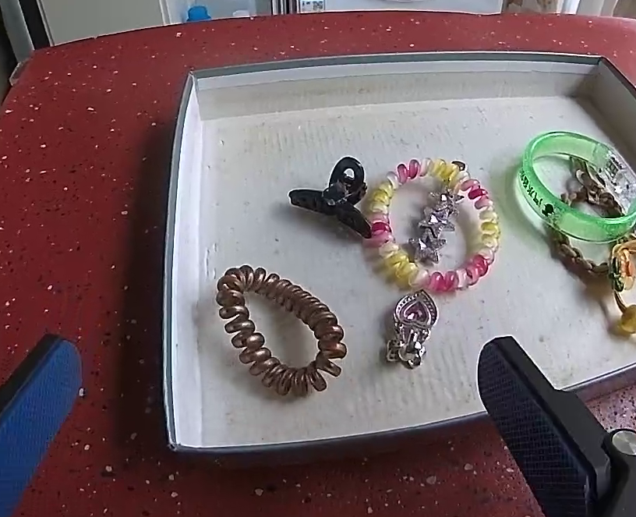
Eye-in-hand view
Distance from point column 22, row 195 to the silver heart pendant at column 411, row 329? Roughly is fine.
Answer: 23 centimetres.
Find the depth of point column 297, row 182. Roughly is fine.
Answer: 25 centimetres.
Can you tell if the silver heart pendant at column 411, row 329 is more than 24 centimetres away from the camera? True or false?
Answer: False.
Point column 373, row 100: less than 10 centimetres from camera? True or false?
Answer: False.
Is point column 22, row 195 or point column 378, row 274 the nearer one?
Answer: Point column 378, row 274.
